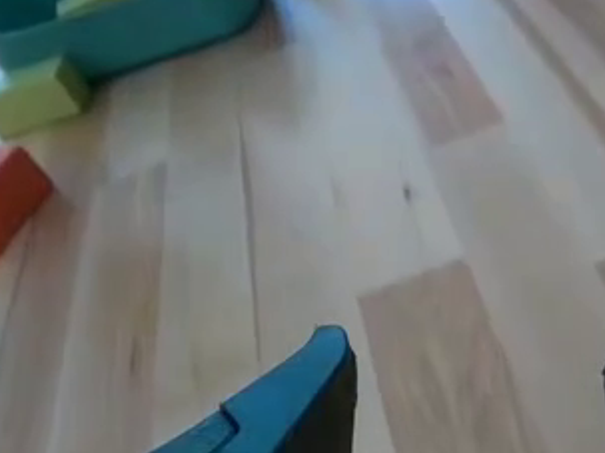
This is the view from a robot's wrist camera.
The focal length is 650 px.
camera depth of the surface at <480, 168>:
291 millimetres.
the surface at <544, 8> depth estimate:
365 millimetres.
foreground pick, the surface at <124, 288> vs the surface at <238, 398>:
The surface at <238, 398>.
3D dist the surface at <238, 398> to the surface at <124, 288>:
253 millimetres.
